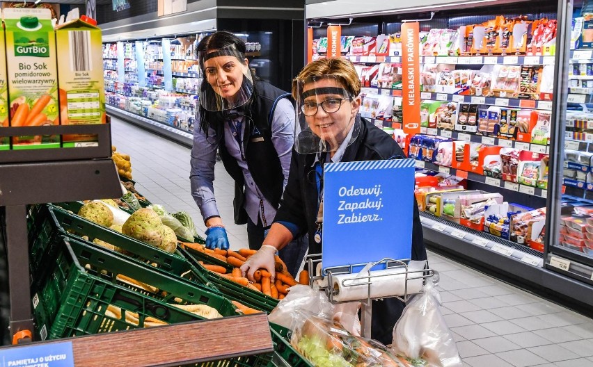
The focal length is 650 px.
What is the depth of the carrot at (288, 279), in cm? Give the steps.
Endpoints: (276, 274), (297, 283)
Actual size: about 8.8 cm
Size in pixels = sqrt((297 - 276)^2 + (283 - 274)^2) = 23 px
Depth = focal length * actual size / size in pixels = 650 * 8.8 / 23 = 248.7 cm
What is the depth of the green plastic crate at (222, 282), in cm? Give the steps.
Endpoints: (179, 244), (270, 311)
Actual size: about 35.8 cm
Size in pixels = sqrt((270 - 179)^2 + (311 - 244)^2) = 113 px
Depth = focal length * actual size / size in pixels = 650 * 35.8 / 113 = 205.9 cm
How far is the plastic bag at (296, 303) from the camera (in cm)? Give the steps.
Endpoints: (268, 315), (327, 297)
Actual size: about 16.3 cm
Size in pixels = sqrt((327 - 268)^2 + (315 - 297)^2) = 62 px
Depth = focal length * actual size / size in pixels = 650 * 16.3 / 62 = 170.9 cm
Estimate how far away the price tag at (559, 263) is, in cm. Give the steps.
Endpoints: (549, 259), (569, 266)
Actual size: about 14.4 cm
Size in pixels = sqrt((569 - 549)^2 + (266 - 259)^2) = 21 px
Depth = focal length * actual size / size in pixels = 650 * 14.4 / 21 = 445.7 cm
